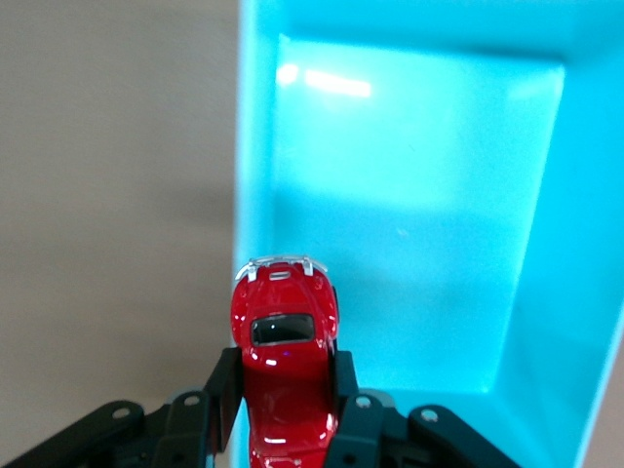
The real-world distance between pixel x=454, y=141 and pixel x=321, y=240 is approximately 134 mm.
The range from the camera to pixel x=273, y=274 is 159 mm.
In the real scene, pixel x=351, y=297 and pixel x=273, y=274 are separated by 182 mm, point to point.
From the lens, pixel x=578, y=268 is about 262 mm away.
